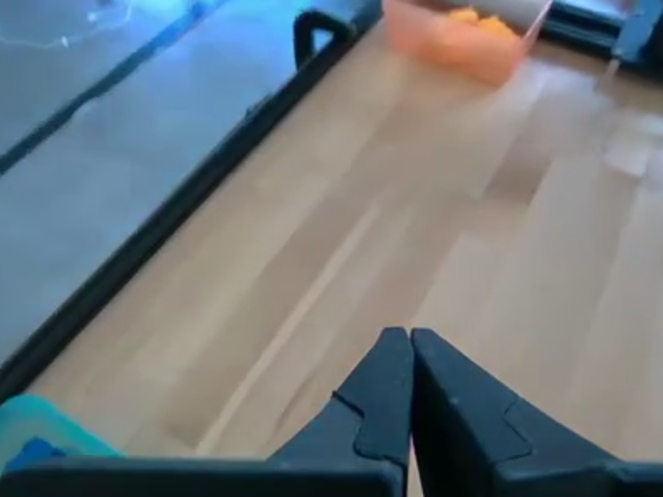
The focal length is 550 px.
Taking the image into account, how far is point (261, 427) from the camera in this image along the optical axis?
423 mm

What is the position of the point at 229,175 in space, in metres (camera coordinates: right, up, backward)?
(-0.108, 0.077, -0.587)

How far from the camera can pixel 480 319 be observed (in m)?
0.47

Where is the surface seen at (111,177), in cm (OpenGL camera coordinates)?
(-69.1, 22.4, -174.9)

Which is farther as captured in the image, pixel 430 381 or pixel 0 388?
pixel 0 388

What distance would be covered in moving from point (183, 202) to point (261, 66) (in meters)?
1.69

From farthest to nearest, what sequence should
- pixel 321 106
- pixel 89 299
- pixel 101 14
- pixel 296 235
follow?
pixel 101 14 → pixel 321 106 → pixel 296 235 → pixel 89 299

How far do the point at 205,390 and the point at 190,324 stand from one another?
0.06 metres

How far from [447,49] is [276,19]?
181.9 centimetres

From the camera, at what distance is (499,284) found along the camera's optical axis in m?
0.50

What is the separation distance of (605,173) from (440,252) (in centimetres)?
22.0

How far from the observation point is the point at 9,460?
1.203ft

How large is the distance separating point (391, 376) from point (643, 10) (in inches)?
32.50

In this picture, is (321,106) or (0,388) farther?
(321,106)

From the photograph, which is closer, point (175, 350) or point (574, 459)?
point (574, 459)

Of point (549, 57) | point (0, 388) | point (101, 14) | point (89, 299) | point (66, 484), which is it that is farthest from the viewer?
point (101, 14)

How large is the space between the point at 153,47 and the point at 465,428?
238.2cm

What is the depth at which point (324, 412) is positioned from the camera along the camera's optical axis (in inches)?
2.80

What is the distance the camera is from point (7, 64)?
212.4cm

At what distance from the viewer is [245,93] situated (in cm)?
200.1

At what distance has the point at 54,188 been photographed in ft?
5.65

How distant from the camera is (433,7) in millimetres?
748

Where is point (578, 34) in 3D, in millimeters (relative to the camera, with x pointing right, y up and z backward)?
(327, 284, -711)
